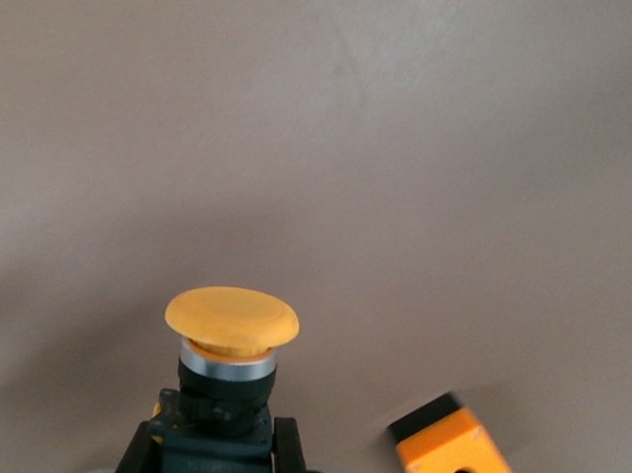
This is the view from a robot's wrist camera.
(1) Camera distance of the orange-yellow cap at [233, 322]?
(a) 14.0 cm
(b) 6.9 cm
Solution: a
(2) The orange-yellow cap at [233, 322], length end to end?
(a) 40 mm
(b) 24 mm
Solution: a
